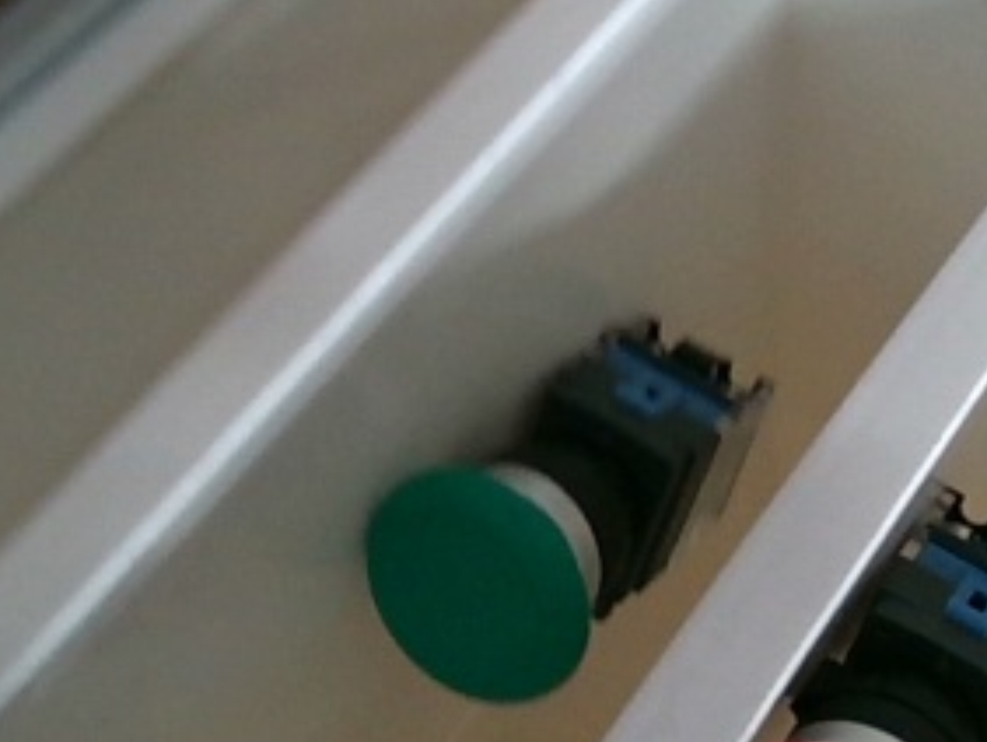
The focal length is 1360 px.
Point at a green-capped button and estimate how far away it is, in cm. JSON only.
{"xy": [477, 575], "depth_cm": 19.9}
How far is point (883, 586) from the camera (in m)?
0.192
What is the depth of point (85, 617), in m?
0.147
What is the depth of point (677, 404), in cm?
22.8
